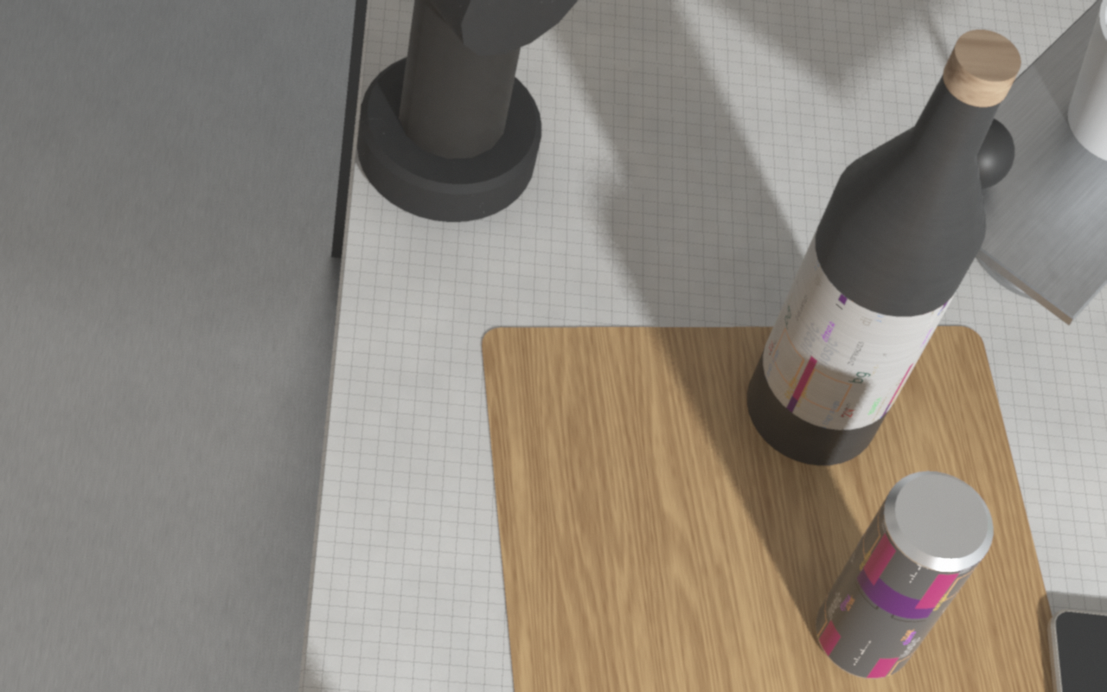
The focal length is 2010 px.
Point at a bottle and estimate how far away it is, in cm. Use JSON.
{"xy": [882, 268], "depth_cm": 95.5}
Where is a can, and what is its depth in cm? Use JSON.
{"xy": [904, 573], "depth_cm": 94.6}
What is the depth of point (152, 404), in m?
2.127
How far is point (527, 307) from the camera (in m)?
1.137
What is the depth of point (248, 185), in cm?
229.9
